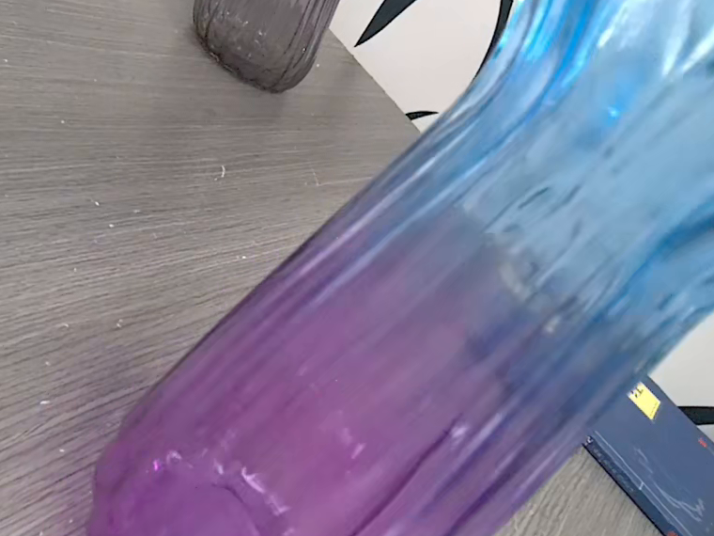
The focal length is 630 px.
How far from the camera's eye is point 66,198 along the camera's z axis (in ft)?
0.963

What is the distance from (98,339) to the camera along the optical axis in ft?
0.819

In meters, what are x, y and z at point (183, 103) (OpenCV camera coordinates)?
(-0.120, -0.103, 0.428)

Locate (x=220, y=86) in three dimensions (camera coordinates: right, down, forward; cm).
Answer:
(-10.5, -12.5, 47.8)

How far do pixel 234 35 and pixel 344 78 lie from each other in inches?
7.29

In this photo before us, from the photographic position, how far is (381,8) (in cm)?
77.3

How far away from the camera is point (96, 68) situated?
0.387 meters

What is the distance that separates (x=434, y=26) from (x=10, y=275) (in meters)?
0.601

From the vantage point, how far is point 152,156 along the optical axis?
362mm

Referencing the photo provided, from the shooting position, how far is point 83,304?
0.841ft

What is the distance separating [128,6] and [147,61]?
2.72 inches

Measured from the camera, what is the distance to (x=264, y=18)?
1.595 ft

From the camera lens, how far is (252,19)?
0.486 meters

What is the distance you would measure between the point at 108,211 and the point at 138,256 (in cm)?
2.9

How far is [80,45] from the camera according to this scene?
39.3cm

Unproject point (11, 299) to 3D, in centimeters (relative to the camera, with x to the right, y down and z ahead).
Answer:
(-14.0, 1.1, 23.5)
